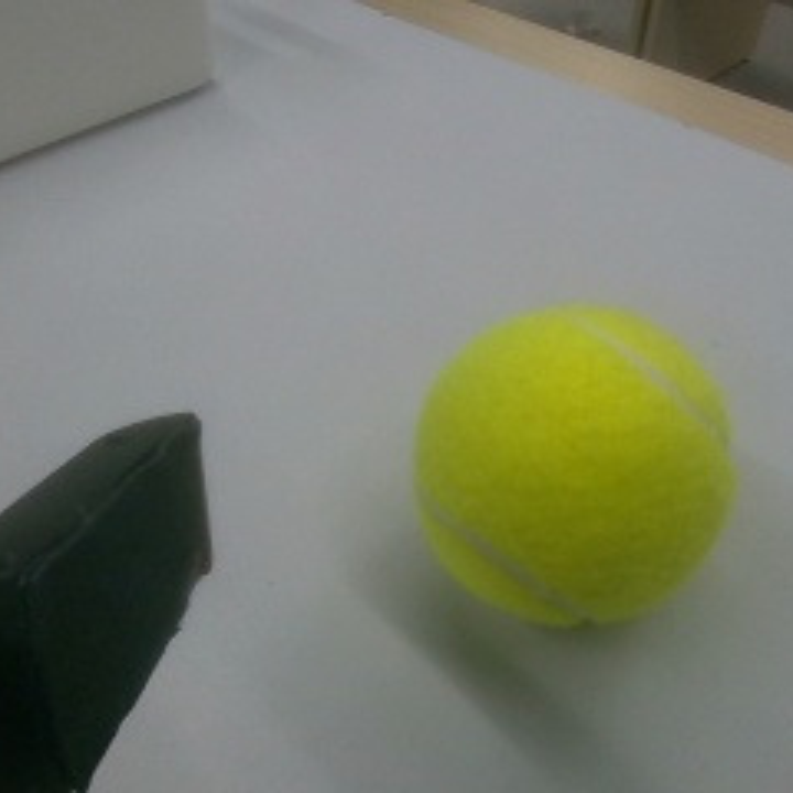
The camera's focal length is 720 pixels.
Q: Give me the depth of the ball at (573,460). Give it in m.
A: It's 0.126m away.
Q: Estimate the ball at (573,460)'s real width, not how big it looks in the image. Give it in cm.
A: It measures about 6.0cm.
